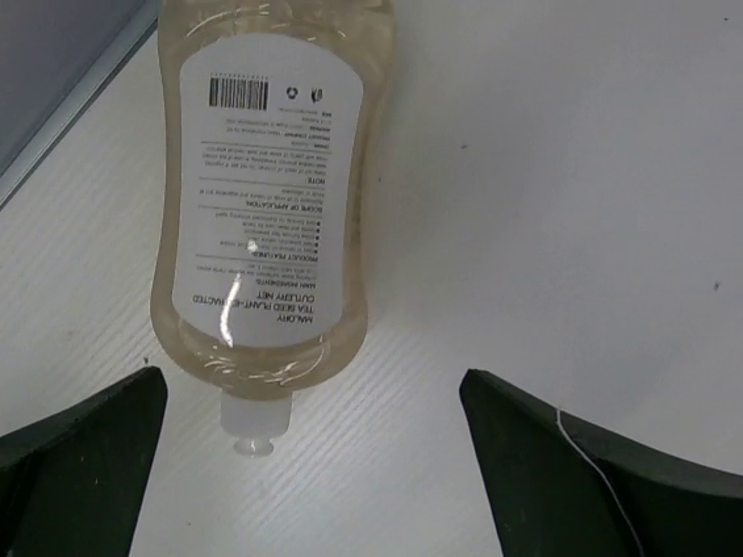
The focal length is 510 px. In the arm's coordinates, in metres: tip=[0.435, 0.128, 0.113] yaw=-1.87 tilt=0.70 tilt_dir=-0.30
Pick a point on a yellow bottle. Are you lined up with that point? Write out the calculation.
Yellow bottle: pixel (276, 84)
Spot straight below the gripper: (319, 346)
Offset right in the picture ≈ -0.016 m
Offset up in the picture ≈ 0.097 m
Picture right, in the arm's axes = (cos(yaw), sin(yaw)) = (cos(-1.87), sin(-1.87)) = (-0.295, -0.956)
Picture up, in the arm's axes = (-sin(yaw), cos(yaw)) = (0.956, -0.295)
Move = offset right * picture right + offset up * picture up = -0.016 * (-0.295, -0.956) + 0.097 * (0.956, -0.295) = (0.097, -0.013) m
Target = tip + move = (0.435, 0.128) + (0.097, -0.013) = (0.532, 0.115) m
Distance to move = sqrt(0.097^2 + (-0.013)^2) = 0.098 m
Lined up (within 0.02 m)? 0.098 >= 0.02, so no
